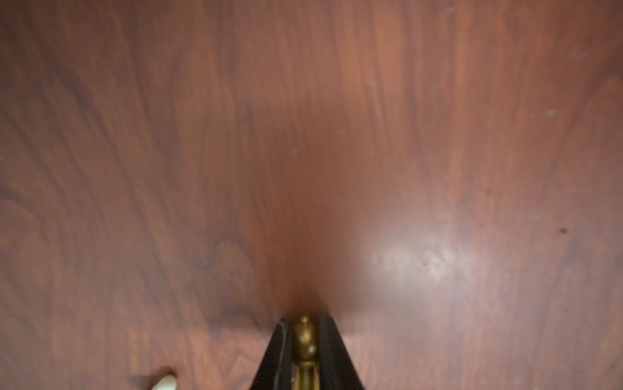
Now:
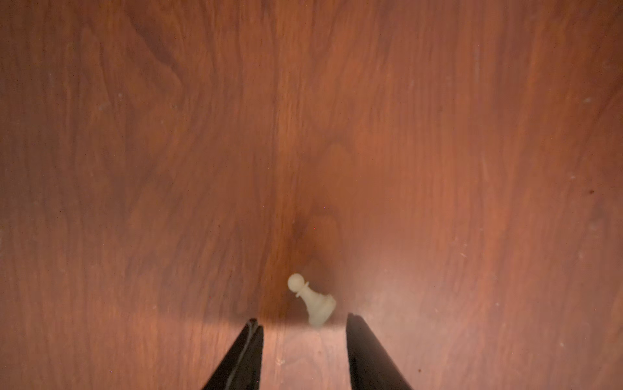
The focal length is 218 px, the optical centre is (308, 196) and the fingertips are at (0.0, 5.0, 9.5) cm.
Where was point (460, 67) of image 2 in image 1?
[354, 114]
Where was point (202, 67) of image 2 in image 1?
[47, 192]
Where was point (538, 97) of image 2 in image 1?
[475, 127]
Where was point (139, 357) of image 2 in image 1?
out of view
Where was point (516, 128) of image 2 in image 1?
[448, 174]
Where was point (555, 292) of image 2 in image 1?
[523, 343]
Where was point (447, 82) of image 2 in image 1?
[341, 138]
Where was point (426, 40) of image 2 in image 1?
[299, 88]
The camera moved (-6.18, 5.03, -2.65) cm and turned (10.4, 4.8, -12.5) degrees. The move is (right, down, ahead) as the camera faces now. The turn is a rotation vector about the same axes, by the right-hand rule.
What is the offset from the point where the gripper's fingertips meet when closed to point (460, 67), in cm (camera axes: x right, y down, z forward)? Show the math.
In image 1: (354, 114)
Lens distortion: small
Without the rotation = (354, 114) rotated by (-10.4, -4.8, 12.5) degrees = (345, 166)
Parallax in x = 345 - 460 = -115 px
Pixels from centre = 345 - 308 = 37 px
Depth = (focal length * move right - pixels from centre * move ahead) / parallax = (218 * (-6.18) - 37 * (-2.65)) / (-115) = (-1347.24 - (-98.05)) / (-115) = -1249.19 / (-115) = 10.9 cm
Right of the camera ≈ 7.6 cm
Down from the camera ≈ -6.1 cm
From the fingertips = (right, down, depth) - fingertips = (7.6, -6.1, 10.9) - (0.0, 5.0, 9.5) = (7.6, -11.1, 1.4) cm
Between the fingers? no
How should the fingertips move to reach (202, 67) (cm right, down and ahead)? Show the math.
In image 1: (47, 192)
Lens distortion: small
Without the rotation = (47, 192) rotated by (-10.4, -4.8, 12.5) degrees = (5, 169)
Parallax in x = 5 - 202 = -197 px
Pixels from centre = 5 - 308 = -303 px
Depth = (focal length * move right - pixels from centre * move ahead) / parallax = (218 * (-6.18) - (-303) * (-2.65)) / (-197) = (-1347.24 - 802.95) / (-197) = -2150.19 / (-197) = 10.9 cm
Right of the camera ≈ -5.3 cm
Down from the camera ≈ -6.1 cm
From the fingertips = (right, down, depth) - fingertips = (-5.3, -6.1, 10.9) - (0.0, 5.0, 9.5) = (-5.3, -11.1, 1.4) cm
Between the fingers? no
